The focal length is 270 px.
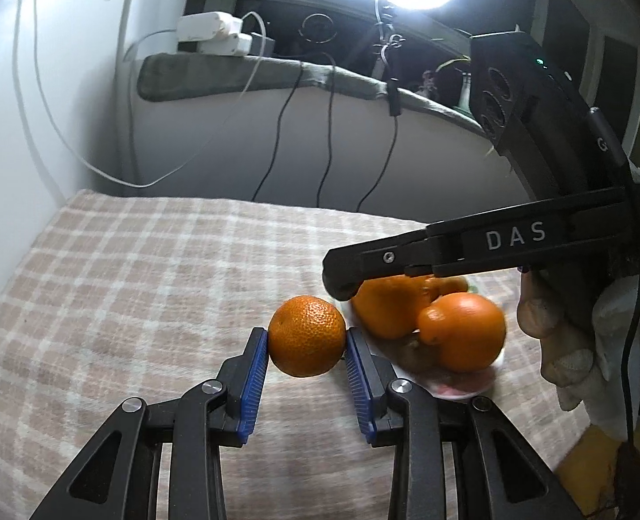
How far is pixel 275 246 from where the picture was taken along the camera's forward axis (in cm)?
29.4

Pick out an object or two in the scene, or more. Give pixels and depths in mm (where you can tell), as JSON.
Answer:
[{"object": "white glove", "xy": [578, 347]}, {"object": "small orange mandarin", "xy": [307, 335], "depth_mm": 105}, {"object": "checked cloth", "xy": [143, 280], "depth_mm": 211}]

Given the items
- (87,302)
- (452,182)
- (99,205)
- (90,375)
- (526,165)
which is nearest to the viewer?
(526,165)

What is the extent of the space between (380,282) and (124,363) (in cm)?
19.8

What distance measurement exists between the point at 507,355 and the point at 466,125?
0.440 m

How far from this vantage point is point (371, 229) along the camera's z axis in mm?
369

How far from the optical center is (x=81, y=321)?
0.156 meters

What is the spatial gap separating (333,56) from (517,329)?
0.572 m

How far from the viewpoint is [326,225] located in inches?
13.70

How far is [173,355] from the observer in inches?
6.70

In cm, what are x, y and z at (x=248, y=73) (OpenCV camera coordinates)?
(-10.9, -29.7, 34.8)

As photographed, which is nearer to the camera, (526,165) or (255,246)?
(526,165)

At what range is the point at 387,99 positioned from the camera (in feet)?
1.323

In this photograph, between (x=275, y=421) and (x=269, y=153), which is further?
(x=269, y=153)

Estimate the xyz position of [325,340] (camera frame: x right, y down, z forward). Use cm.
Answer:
(0.2, 3.2, 10.6)

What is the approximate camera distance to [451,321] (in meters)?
0.184

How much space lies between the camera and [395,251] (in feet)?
0.376

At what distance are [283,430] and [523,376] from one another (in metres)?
0.257
